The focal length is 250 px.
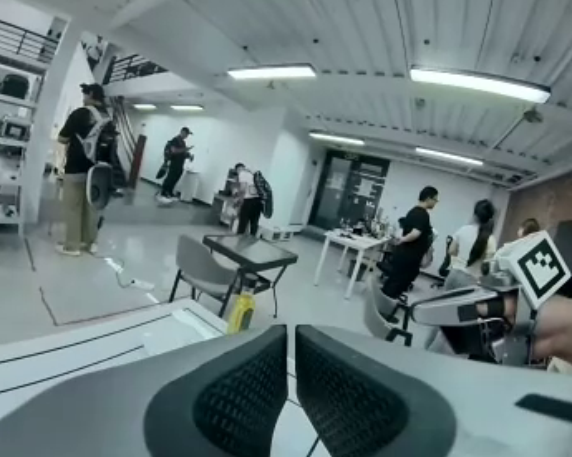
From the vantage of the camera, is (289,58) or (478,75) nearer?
(478,75)

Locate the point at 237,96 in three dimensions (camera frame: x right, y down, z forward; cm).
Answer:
(-100.3, -269.5, 467.9)

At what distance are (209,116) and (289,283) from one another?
4.197 metres

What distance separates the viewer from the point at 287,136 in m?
4.876

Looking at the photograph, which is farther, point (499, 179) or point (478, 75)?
point (499, 179)

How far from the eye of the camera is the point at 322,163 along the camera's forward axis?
5.343m

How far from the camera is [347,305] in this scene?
10.504 feet

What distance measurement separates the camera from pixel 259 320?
2.358m

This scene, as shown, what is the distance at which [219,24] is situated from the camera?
2412 mm

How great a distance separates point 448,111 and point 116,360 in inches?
172.53

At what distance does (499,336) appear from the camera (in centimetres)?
23.4

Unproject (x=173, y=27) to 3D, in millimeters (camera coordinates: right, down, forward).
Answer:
(-1557, -2692, 2609)

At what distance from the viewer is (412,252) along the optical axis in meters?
3.240

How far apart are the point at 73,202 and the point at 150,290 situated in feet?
4.029

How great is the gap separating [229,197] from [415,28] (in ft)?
14.652

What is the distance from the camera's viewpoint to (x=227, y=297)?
1.686 meters

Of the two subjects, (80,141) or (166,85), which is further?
(166,85)

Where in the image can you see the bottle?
(241,313)
